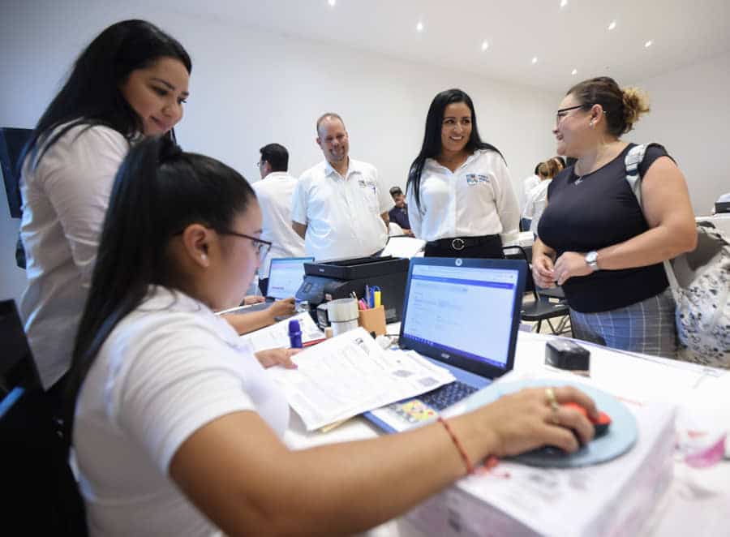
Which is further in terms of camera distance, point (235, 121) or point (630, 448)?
point (235, 121)

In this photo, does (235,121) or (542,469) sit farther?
(235,121)

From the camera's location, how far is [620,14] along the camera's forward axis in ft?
14.9

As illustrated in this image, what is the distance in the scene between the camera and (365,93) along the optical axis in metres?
4.88

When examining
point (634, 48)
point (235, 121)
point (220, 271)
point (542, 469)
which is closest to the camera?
point (542, 469)

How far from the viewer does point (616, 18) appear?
4.62m

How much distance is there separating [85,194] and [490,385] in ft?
3.18

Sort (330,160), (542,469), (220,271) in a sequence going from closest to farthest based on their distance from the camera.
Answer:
1. (542,469)
2. (220,271)
3. (330,160)

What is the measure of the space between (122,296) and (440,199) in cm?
167

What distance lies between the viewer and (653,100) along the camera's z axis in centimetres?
775

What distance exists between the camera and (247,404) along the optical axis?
16.0 inches

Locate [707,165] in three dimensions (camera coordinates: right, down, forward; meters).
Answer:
(6.93, -2.09, 7.22)

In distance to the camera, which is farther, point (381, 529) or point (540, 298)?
point (540, 298)

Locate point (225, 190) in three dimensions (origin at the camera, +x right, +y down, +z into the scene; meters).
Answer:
(-0.23, -0.13, 0.59)

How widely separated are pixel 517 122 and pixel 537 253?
21.2ft

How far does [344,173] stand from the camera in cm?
253

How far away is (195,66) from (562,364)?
4.27 metres

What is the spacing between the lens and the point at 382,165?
520 centimetres

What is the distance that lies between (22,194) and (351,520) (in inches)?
43.4

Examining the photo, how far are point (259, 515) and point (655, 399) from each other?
30.7 inches

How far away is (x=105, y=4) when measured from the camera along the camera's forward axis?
10.8 ft

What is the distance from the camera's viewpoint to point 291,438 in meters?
0.69

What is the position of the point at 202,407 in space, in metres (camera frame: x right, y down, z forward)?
(-0.17, 0.15, 0.37)
